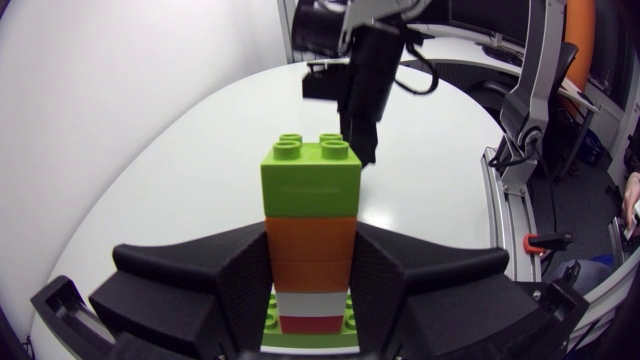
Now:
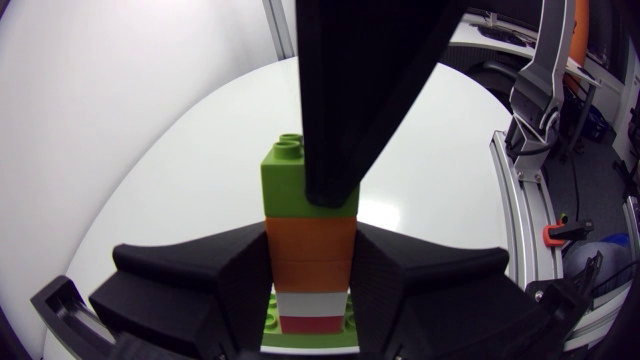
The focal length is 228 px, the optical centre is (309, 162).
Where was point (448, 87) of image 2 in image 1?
[446, 103]
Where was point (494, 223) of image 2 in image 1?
[478, 230]
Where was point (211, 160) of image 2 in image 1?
[218, 154]
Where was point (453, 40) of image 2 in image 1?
[456, 57]
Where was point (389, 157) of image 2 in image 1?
[385, 164]
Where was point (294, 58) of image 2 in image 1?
[303, 62]
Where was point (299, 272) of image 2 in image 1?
on the gripper
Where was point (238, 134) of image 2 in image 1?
[245, 131]
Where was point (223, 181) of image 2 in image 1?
[229, 174]
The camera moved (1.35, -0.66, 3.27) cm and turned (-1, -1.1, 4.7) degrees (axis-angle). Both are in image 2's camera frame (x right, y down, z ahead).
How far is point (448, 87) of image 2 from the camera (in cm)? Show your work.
In image 1: (446, 103)
Lens distortion: too large to triangulate
Depth by eye: about 49.0 cm
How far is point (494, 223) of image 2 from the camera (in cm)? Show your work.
In image 1: (478, 230)
Lens distortion: too large to triangulate
Depth by eye: about 23.2 cm
